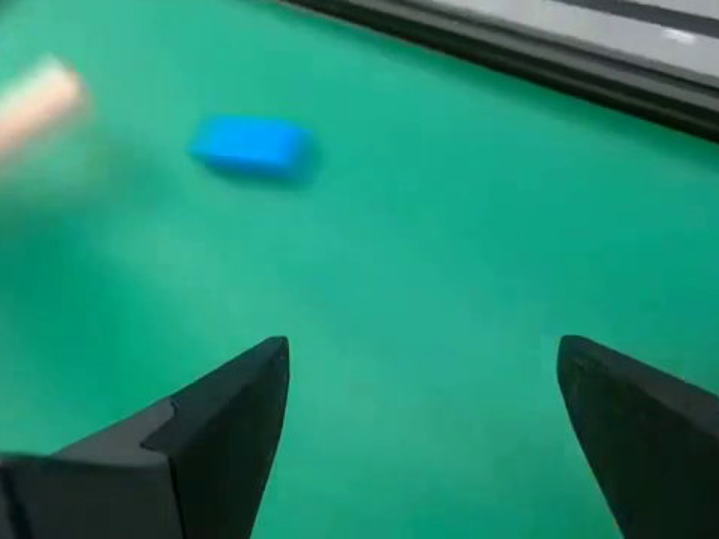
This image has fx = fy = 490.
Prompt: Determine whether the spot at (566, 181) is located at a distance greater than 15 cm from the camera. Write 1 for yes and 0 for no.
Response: 1

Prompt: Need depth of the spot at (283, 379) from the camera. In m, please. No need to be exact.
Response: 0.10 m

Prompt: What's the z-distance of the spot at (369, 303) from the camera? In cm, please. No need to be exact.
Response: 23 cm

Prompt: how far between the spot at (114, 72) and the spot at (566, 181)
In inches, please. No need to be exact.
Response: 14 in

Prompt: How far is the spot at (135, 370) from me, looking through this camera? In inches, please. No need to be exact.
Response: 10 in

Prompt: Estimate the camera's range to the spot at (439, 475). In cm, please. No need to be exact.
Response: 19 cm

